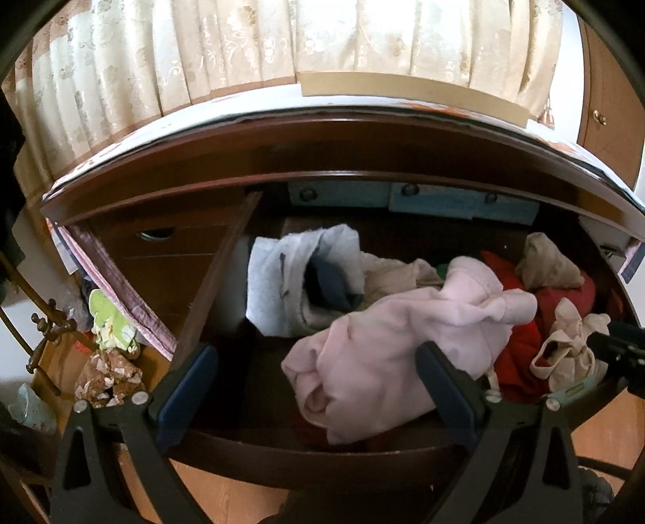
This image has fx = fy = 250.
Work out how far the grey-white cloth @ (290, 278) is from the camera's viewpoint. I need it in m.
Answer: 0.149
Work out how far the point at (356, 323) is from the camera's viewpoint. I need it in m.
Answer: 0.114
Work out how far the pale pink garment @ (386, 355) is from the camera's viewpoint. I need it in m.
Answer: 0.109
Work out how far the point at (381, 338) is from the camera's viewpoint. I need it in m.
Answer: 0.110
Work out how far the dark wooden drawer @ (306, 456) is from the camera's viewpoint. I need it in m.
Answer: 0.072
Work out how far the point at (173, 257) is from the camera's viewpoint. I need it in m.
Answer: 0.312
